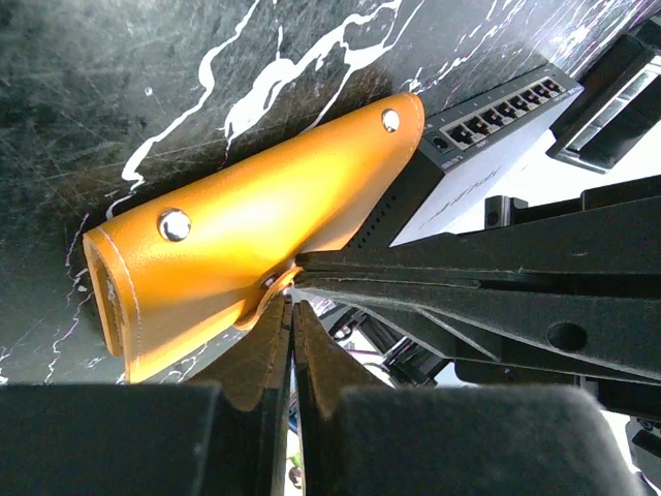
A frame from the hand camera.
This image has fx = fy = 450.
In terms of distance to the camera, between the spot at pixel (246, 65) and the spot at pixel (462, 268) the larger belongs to the spot at pixel (462, 268).
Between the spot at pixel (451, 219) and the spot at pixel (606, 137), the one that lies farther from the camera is the spot at pixel (606, 137).
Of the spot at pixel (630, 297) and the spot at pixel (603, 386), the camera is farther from the spot at pixel (603, 386).
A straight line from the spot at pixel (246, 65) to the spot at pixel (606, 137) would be 51.8 centimeters long.
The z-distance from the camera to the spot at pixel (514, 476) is 3.0 centimeters.
